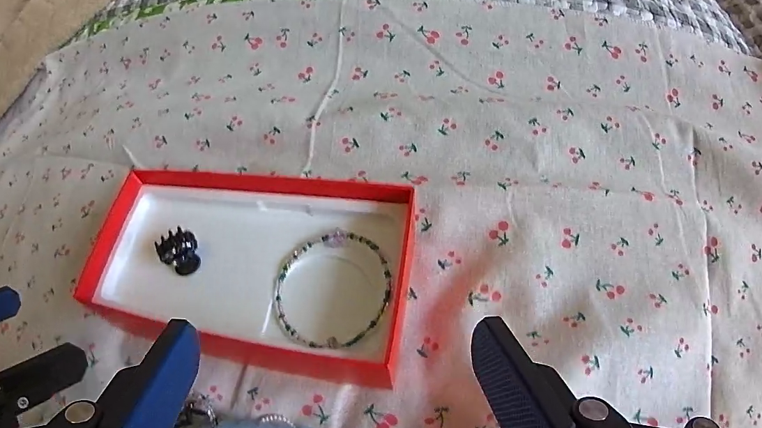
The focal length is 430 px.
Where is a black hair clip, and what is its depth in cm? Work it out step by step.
Location: (178, 247)
Endpoints: (167, 236), (197, 270)
Span in pixels = sqrt((197 - 167)^2 + (270 - 236)^2) = 45 px
Real span: about 2.5 cm
Depth = focal length * real span / span in pixels = 430 * 2.5 / 45 = 23.9 cm
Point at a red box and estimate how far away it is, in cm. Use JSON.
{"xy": [309, 364], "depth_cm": 19.2}
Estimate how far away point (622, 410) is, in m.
0.17
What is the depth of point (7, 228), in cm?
33.5
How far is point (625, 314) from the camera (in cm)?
19.5
